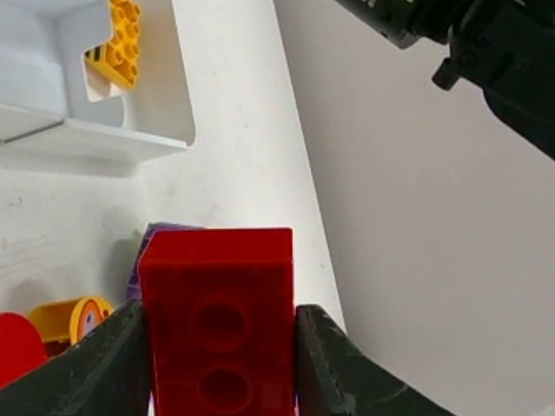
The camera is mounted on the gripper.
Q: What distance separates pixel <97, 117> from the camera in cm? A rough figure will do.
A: About 37 centimeters from the camera.
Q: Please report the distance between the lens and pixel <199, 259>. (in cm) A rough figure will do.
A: Maybe 13 centimeters.
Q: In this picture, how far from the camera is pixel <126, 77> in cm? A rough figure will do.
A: The depth is 41 centimeters.
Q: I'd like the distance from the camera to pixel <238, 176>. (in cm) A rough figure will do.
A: Its depth is about 59 centimeters.
